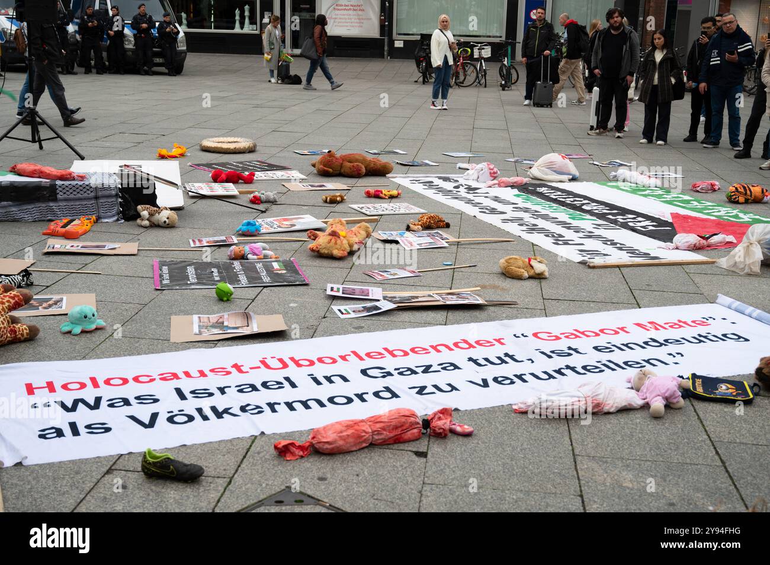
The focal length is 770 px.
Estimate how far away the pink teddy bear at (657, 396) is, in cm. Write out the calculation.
Edge pixels: (631, 387), (683, 401)
Actual size across the view ≈ 24.8 cm
Apparent size = √((683 - 631)² + (401 - 387)²) = 54 px
Depth = focal length · actual size / apparent size = 770 · 24.8 / 54 = 353.6 cm
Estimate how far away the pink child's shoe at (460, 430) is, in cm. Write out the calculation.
Edge pixels: (449, 427), (473, 432)
Actual size across the view ≈ 10.6 cm
Apparent size = √((473 - 449)² + (432 - 427)²) = 25 px
Depth = focal length · actual size / apparent size = 770 · 10.6 / 25 = 326.5 cm
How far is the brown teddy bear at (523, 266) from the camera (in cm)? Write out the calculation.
Edge pixels: (499, 267), (547, 268)
Actual size across the view ≈ 33.8 cm
Apparent size = √((547 - 499)² + (268 - 267)²) = 48 px
Depth = focal length · actual size / apparent size = 770 · 33.8 / 48 = 542.2 cm
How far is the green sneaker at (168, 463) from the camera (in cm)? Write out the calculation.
Edge pixels: (141, 460), (202, 475)
Actual size across the view ≈ 22.9 cm
Apparent size = √((202 - 141)² + (475 - 460)²) = 63 px
Depth = focal length · actual size / apparent size = 770 · 22.9 / 63 = 279.9 cm
